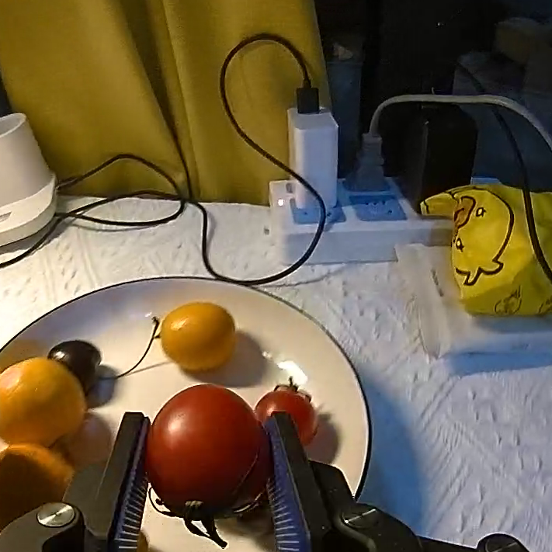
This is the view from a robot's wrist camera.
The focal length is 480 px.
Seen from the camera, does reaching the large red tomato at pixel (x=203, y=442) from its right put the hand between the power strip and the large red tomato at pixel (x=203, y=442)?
yes
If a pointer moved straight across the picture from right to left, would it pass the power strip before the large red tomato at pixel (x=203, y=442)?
yes
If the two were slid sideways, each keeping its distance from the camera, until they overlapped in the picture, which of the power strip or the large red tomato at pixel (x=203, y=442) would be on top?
the large red tomato
